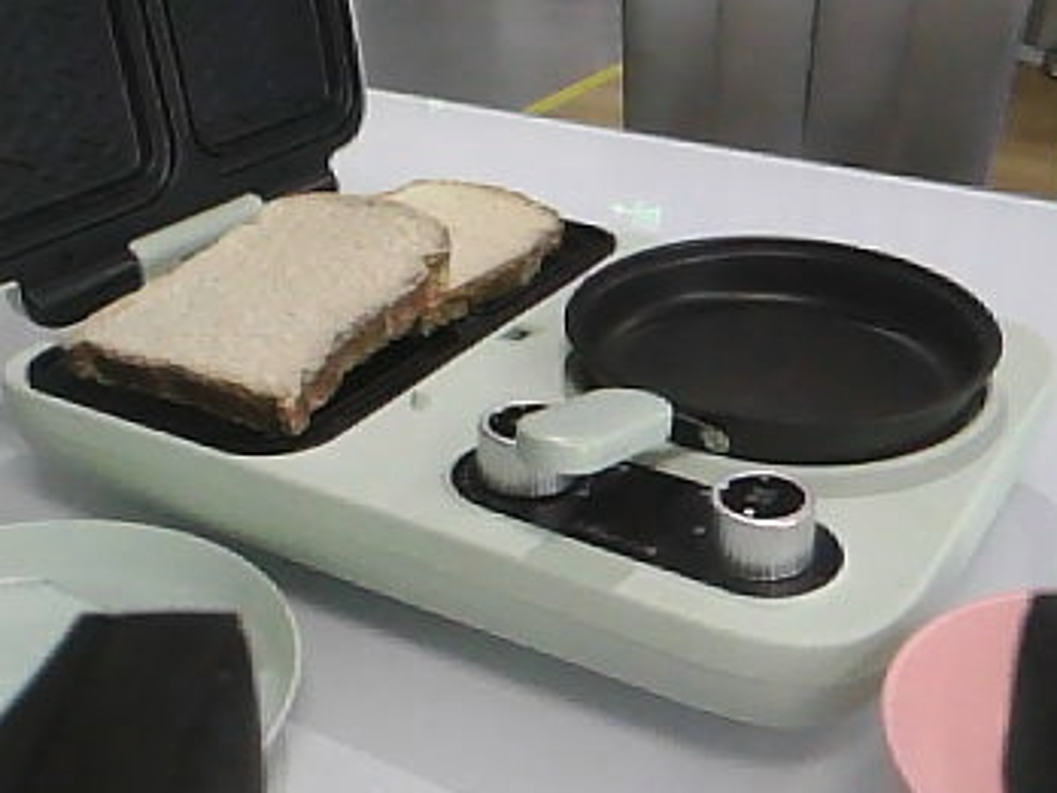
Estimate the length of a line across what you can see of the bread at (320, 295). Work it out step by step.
Real size ~ 13.2 cm
Opposite edges: (159, 397), (436, 222)
Size in the image = sqrt((436 - 159)**2 + (397 - 222)**2) = 328 px
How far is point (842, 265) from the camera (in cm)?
62.6
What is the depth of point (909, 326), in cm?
60.2
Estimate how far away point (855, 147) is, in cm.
185.7
